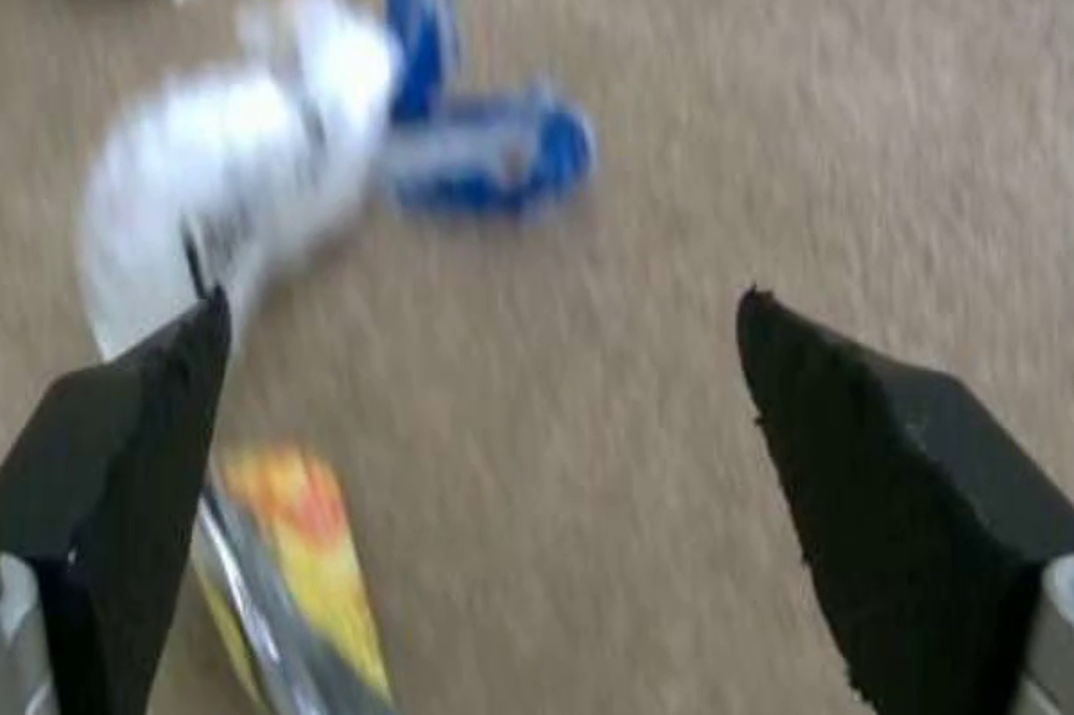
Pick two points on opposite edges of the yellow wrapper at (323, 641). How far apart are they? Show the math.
Actual span ≈ 4.2 cm
Opposite edges: (234, 670), (375, 625)
Span in pixels = √((375 - 234)² + (670 - 625)²) = 148 px
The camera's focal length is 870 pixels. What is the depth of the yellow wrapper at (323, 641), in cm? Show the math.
Distance from the camera = focal length × actual span / span in pixels = 870 × 4.2 / 148 = 24.7 cm
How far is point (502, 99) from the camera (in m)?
0.35
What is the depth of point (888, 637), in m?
0.10
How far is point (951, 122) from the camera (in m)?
0.36
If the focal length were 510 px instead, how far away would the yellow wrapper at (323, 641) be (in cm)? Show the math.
Distance from the camera = focal length × actual span / span in pixels = 510 × 4.2 / 148 = 14.5 cm
